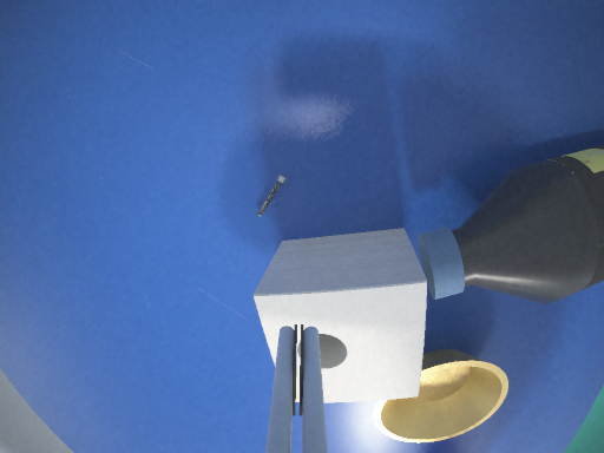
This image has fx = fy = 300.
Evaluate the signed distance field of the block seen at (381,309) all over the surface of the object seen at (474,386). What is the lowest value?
0.9 centimeters

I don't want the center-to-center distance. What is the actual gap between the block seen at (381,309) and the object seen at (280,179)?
1.8 centimeters

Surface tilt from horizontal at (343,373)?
0 degrees

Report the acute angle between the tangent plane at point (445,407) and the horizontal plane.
58 degrees

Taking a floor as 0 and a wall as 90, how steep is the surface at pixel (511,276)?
31 degrees

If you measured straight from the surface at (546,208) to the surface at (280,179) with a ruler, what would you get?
12.2 centimeters

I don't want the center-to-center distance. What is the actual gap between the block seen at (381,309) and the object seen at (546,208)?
0.4 centimeters

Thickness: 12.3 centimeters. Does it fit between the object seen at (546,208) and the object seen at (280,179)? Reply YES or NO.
NO

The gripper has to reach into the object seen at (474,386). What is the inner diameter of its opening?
8.5 centimeters

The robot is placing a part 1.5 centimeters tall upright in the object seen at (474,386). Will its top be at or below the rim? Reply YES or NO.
YES

